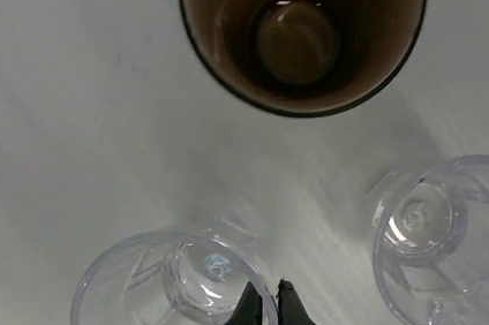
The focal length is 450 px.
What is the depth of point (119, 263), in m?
0.215
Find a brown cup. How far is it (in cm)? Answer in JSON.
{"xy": [301, 20], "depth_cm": 19.1}
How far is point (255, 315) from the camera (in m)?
0.112
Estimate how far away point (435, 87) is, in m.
0.203
